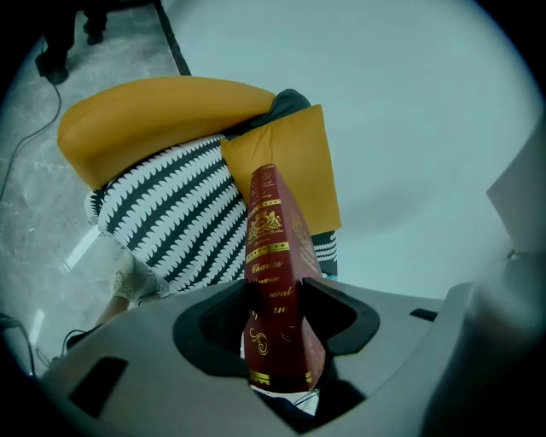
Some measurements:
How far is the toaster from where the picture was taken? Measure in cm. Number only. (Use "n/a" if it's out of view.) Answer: n/a
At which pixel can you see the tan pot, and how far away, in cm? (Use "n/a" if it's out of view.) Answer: n/a
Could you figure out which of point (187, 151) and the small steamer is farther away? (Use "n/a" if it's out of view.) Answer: n/a
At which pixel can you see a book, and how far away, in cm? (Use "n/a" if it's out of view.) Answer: (273, 247), 9.6 centimeters
